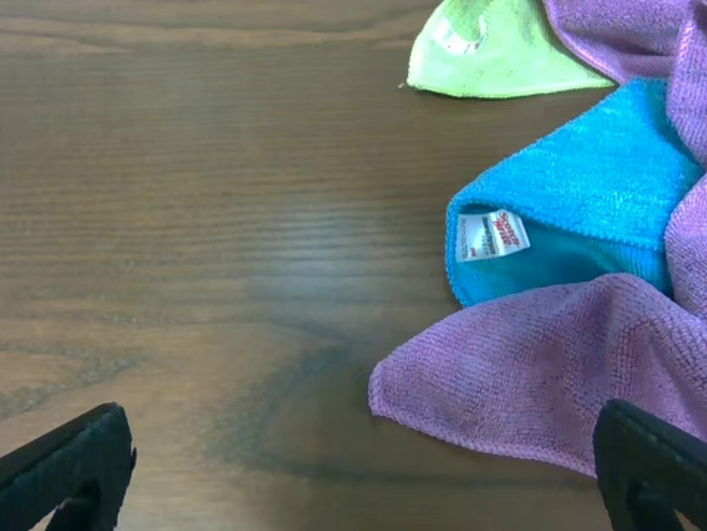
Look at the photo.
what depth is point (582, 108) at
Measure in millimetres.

About 256 millimetres

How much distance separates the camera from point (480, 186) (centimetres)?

About 19.9 centimetres

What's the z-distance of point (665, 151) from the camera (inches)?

About 8.2 inches

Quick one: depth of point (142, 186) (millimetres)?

About 223 millimetres

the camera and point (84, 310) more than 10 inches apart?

No

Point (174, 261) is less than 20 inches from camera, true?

Yes

